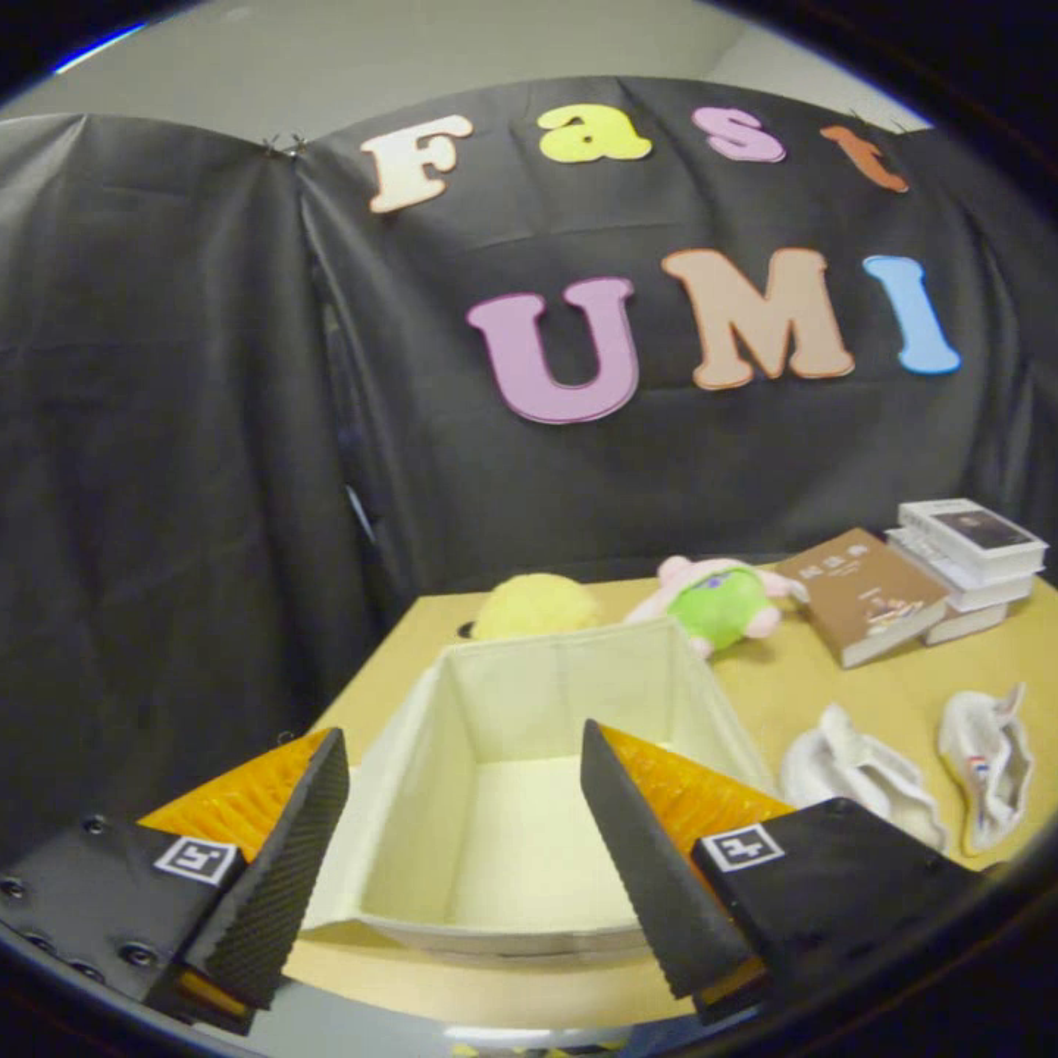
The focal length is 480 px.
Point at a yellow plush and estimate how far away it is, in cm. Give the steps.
Position in the image: (534, 606)
Edges: (480, 610), (595, 598)
Apparent size = √((595 - 480)² + (610 - 598)²) = 116 px
Physical size ≈ 14.2 cm
Depth = focal length · physical size / apparent size = 480 · 14.2 / 116 = 58.8 cm
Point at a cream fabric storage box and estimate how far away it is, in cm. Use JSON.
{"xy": [529, 691], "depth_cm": 37.7}
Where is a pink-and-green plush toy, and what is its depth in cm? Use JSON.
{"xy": [720, 600], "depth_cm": 47.5}
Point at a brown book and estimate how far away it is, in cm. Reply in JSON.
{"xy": [860, 595], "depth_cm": 45.4}
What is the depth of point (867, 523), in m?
0.749
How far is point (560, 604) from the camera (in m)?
0.559
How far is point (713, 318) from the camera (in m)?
0.719
